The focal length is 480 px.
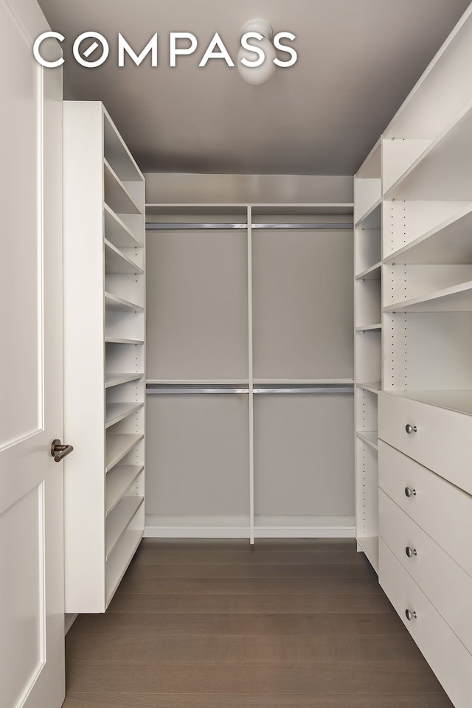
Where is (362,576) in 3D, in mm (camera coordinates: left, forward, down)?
(-682, 2600, 1198)

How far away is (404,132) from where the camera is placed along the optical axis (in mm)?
2164

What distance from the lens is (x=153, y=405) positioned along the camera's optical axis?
125 inches

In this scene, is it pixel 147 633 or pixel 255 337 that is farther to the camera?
pixel 255 337

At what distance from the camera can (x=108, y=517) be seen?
8.46 ft

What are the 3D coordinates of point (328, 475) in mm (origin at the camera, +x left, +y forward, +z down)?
(-605, 3154, 793)

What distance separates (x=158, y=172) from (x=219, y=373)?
1.43 meters

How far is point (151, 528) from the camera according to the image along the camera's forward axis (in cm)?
315

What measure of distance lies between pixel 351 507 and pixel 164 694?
175cm

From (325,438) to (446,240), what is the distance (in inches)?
69.0

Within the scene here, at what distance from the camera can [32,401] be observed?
4.75 ft

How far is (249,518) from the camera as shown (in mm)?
3150

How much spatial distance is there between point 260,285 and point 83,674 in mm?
2268

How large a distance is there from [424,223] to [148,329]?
180 centimetres

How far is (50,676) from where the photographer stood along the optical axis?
1550 mm

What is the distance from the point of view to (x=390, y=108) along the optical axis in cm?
246

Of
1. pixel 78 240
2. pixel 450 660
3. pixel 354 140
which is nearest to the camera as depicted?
pixel 450 660

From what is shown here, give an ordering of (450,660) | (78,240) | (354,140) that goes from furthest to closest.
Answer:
1. (354,140)
2. (78,240)
3. (450,660)

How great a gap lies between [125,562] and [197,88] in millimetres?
2310

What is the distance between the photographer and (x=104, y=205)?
74.4 inches

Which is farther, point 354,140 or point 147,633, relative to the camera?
point 354,140

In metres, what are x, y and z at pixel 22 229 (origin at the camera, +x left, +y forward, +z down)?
(0.61, 1.37, -0.35)

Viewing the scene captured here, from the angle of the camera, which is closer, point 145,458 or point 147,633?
point 147,633
